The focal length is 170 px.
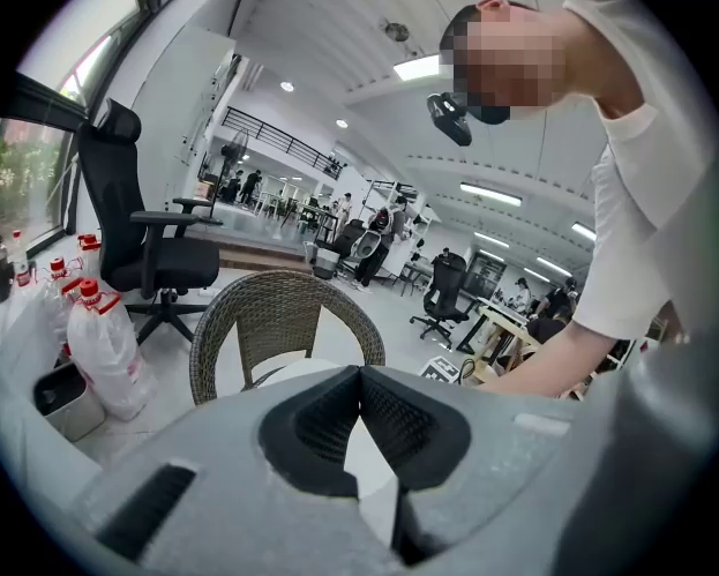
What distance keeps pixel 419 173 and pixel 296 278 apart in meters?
4.51

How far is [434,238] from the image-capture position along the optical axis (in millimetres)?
5179

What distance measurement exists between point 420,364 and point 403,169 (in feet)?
13.19

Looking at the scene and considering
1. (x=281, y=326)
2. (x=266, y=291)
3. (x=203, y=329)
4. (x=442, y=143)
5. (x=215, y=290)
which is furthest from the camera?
(x=442, y=143)

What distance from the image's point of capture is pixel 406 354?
63.76 inches

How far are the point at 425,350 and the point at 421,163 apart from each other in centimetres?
365.6

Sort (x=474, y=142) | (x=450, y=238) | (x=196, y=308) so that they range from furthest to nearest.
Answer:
(x=450, y=238) → (x=474, y=142) → (x=196, y=308)

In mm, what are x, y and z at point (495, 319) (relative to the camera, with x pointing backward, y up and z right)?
(-1056, -230, 970)

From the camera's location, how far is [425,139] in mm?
2369

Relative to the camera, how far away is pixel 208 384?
223 mm

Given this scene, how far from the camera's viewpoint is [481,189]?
256.2 centimetres

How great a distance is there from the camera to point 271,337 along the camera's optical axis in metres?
0.48

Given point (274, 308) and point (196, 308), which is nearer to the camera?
point (274, 308)

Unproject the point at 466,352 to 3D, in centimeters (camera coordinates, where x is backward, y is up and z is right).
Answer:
(-212.9, -90.6, 148.2)

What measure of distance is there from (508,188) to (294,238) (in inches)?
173.96

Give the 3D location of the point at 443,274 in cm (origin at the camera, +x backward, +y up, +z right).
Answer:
(-197.4, 16.2, 101.4)

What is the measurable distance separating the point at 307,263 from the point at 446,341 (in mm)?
2439

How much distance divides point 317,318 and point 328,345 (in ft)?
2.75

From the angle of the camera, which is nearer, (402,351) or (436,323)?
(402,351)

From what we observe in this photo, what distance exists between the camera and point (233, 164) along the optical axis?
183.7 centimetres

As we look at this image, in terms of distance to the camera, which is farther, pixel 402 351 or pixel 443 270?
pixel 443 270

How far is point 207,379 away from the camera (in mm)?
225

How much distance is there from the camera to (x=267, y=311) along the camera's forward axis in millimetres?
448
